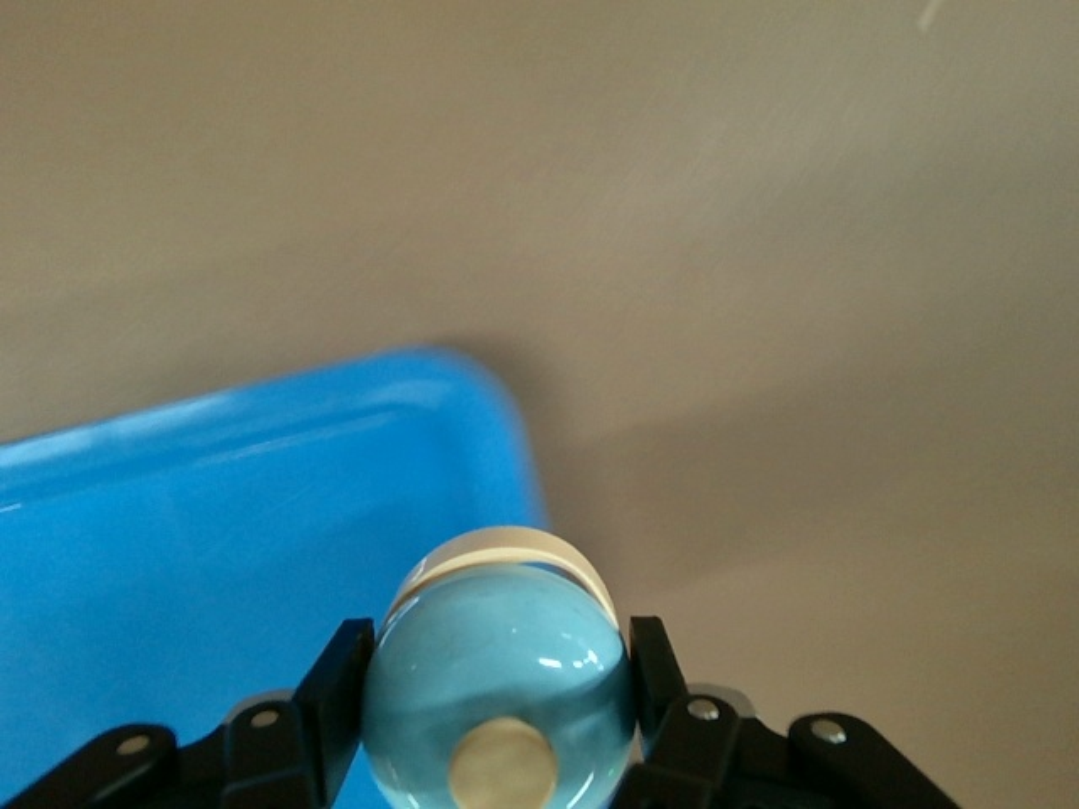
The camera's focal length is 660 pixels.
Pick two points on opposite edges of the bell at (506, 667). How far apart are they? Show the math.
Physical size ≈ 5.3 cm
Edges: (368, 667), (629, 667)
Size in the image = 629 - 368 = 261 px
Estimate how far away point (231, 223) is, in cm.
22.7
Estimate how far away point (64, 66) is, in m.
0.216
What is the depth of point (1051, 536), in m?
0.266
